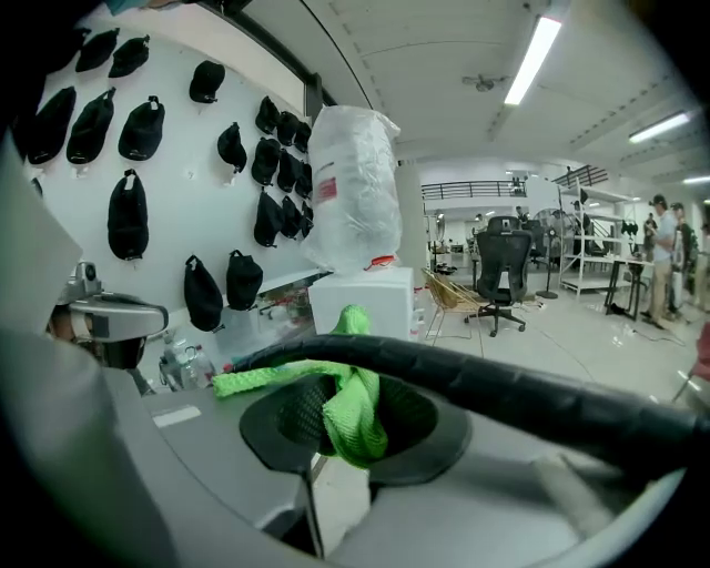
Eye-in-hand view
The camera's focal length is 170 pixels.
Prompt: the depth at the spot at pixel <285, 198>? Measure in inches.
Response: Somewhere near 33.2 in.

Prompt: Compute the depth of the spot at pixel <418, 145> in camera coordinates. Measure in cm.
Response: Depth: 249.6 cm.

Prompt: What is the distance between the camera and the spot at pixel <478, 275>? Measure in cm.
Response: Approximately 168.8 cm.

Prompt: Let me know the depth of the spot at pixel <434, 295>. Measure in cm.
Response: It's about 120.8 cm away.

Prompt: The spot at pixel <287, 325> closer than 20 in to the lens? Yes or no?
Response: No

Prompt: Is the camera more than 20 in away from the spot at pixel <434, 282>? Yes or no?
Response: Yes

